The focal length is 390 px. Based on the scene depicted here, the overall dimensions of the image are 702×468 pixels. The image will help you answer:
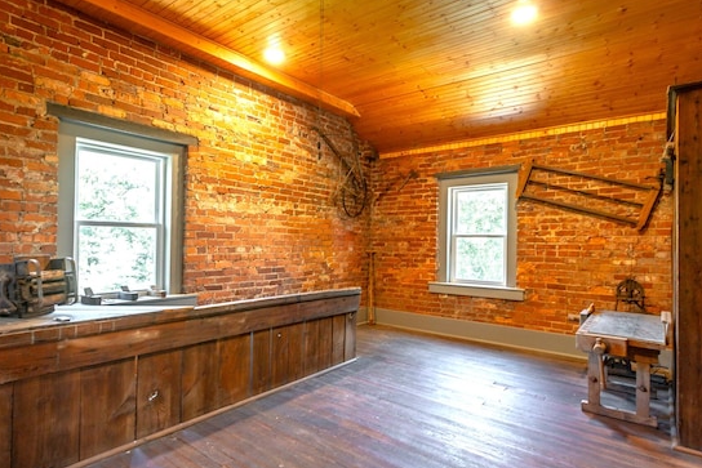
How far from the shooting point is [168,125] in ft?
11.6

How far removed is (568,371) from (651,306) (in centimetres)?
117

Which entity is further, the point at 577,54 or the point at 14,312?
the point at 577,54

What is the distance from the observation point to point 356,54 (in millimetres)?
3893

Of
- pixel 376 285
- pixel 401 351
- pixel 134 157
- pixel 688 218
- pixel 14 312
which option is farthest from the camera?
pixel 376 285

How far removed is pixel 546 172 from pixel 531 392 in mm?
2662

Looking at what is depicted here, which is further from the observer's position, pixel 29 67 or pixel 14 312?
pixel 29 67

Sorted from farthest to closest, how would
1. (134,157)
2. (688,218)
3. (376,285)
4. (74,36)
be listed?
(376,285) → (134,157) → (74,36) → (688,218)

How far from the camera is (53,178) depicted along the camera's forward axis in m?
2.87

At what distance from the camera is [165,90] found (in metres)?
3.52

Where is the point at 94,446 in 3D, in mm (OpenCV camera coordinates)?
(-1431, 1188, 2122)

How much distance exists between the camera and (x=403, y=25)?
10.9ft

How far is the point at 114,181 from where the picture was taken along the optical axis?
339 centimetres

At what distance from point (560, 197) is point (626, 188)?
0.62 metres

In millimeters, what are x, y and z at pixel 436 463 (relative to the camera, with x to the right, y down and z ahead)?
(479, 1291, 2202)

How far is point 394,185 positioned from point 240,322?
3786mm

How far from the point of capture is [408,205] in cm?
587

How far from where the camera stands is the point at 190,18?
329cm

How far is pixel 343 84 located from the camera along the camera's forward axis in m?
4.63

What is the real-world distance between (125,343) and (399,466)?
5.61 feet

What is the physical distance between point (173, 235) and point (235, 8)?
204 centimetres

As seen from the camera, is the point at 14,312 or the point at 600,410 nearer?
the point at 14,312

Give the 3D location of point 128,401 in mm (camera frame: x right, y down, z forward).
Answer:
(-1323, 996, 2265)
